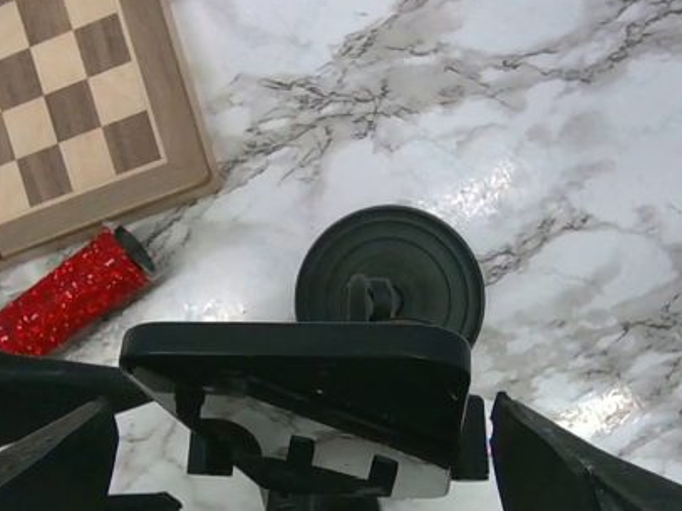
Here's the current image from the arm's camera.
<question>Swiping the red glitter tube toward the gripper: left or right, from the camera's view?</question>
<answer>right</answer>
<question>Along the image's horizontal, which way should someone push the red glitter tube to move it toward the phone, right or left?</question>
<answer>right</answer>
<question>To make the phone as far from the camera as the red glitter tube, which way would the phone need to move, toward the camera or away from the camera?</question>
<answer>away from the camera</answer>
<question>Would an on-camera flash light the phone less strongly than the red glitter tube?</question>
<answer>no</answer>
